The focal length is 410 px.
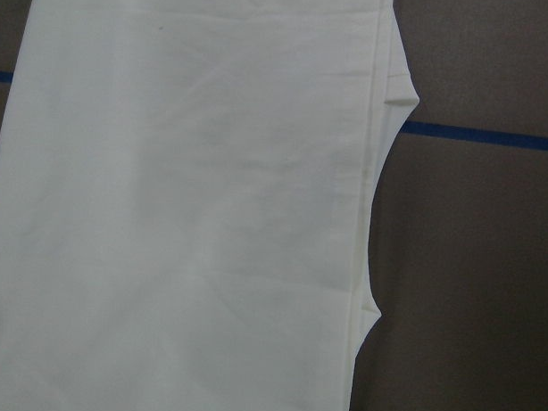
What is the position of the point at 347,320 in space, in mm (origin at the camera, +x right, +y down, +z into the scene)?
(53, 84, 300)

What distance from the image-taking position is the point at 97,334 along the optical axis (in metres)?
0.321

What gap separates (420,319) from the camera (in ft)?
0.981

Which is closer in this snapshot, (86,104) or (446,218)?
(446,218)

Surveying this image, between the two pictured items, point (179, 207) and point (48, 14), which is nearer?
point (179, 207)

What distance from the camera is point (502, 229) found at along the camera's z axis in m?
0.300

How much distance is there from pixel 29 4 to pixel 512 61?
1.358 ft

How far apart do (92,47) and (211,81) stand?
0.367ft

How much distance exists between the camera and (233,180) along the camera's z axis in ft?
1.063

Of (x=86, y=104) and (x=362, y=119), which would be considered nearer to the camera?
(x=362, y=119)

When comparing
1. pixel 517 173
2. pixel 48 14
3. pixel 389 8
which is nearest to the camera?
pixel 517 173

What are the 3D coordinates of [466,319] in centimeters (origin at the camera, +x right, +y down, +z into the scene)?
(13.8, 8.2, 29.6)

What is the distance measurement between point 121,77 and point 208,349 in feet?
0.766

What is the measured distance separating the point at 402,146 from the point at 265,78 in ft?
0.396

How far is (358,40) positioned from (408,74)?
48mm

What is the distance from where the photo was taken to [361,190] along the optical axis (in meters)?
0.312

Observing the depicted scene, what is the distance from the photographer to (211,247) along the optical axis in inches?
12.55

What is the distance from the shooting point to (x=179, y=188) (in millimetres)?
328

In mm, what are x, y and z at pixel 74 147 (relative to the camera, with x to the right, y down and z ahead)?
(-166, -48, 343)

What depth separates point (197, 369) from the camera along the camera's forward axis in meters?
0.310

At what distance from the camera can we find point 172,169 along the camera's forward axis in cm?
33.1

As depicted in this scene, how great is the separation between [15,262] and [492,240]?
0.374 meters

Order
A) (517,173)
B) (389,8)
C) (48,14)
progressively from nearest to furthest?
(517,173), (389,8), (48,14)
